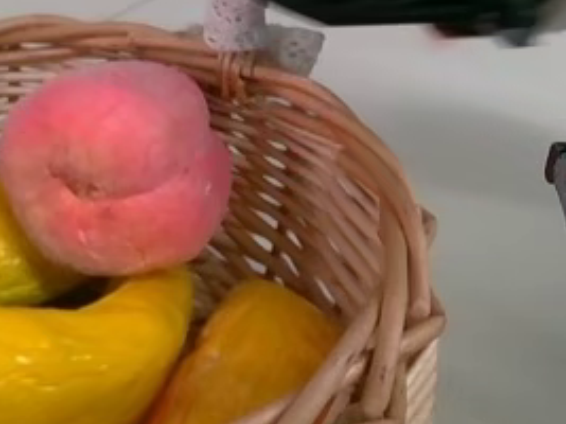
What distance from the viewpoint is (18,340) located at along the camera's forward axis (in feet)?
0.644

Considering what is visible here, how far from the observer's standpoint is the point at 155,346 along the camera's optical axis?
8.69 inches

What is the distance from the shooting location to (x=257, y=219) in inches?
10.95

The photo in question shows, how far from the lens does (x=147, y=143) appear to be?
21.9 cm

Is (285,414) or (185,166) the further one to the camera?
(185,166)

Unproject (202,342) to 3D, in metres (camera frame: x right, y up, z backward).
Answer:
(-0.022, -0.035, -0.234)

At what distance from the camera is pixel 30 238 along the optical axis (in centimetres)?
23.0

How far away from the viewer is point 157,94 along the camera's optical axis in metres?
0.227

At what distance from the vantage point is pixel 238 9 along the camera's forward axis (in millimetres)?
250

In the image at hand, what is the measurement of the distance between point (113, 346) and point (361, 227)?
7.4cm

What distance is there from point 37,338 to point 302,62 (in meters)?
0.119

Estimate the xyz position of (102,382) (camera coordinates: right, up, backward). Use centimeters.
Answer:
(-4.4, -4.2, -20.7)

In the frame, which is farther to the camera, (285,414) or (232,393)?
(232,393)

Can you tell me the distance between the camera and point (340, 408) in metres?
0.156

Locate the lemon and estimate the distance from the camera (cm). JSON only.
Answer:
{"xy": [9, 249], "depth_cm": 23.2}

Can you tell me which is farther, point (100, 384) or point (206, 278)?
point (206, 278)

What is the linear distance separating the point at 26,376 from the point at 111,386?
0.023 metres

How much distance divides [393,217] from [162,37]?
10.7cm
